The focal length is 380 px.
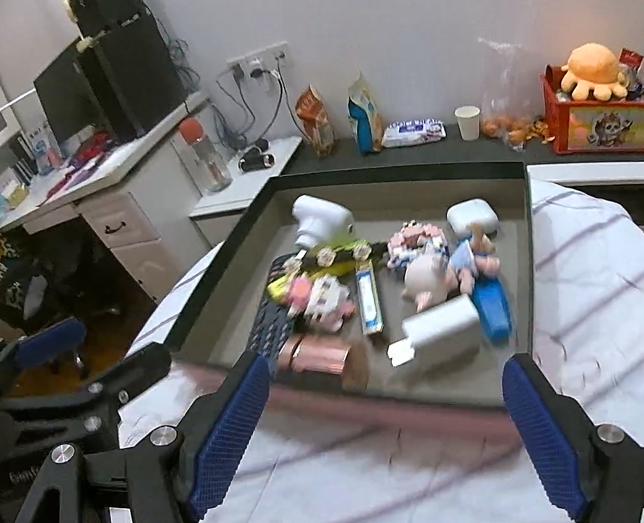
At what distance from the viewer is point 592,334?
0.739ft

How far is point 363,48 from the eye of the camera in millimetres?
1043

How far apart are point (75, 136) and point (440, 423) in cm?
198.1

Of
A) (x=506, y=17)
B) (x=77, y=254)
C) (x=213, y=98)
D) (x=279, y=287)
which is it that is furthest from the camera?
(x=77, y=254)

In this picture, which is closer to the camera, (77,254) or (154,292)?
(154,292)

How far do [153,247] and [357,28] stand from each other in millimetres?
923

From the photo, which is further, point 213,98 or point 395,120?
point 213,98

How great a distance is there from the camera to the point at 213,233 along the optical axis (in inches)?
49.45

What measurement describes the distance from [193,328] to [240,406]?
25.5 centimetres

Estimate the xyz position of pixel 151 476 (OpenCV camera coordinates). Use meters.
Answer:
(-0.038, 0.045, 0.066)

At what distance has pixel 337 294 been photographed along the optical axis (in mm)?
314

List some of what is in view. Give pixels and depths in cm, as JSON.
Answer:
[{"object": "white charger", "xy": [444, 331], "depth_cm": 23.8}]

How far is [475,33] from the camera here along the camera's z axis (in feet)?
2.941

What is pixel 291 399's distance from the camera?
25.9cm

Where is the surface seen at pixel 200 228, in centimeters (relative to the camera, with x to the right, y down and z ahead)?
(-41.5, -10.8, 125.2)

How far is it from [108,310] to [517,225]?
1.891 metres

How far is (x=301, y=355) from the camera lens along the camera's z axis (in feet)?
0.841

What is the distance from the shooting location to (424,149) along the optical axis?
1071 millimetres
